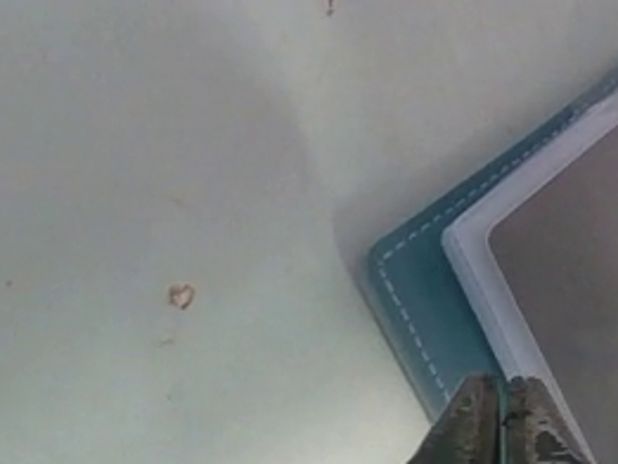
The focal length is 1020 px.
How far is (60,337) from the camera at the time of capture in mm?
154

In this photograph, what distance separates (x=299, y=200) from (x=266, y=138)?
11 millimetres

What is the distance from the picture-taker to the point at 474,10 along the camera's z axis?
0.638 ft

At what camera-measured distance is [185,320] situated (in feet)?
0.536

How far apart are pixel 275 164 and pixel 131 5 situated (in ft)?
0.106

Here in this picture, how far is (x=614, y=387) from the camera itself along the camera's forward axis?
7.71 inches

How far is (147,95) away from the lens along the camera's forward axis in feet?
0.532

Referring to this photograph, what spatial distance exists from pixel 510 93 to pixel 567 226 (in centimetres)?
2.9

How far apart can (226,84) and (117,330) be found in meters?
0.042

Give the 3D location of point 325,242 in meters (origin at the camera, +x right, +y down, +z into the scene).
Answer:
(0.004, 0.002, 0.176)

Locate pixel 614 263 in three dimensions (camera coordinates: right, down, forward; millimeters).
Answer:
(62, 6, 198)

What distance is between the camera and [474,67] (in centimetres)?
19.4

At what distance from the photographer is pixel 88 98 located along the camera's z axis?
158 mm

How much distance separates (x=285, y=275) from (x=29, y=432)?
46mm

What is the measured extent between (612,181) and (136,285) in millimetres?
96

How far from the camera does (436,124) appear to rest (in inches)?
7.44

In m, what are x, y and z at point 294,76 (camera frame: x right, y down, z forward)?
(-0.001, -0.026, 0.175)

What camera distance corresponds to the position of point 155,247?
16.1 cm
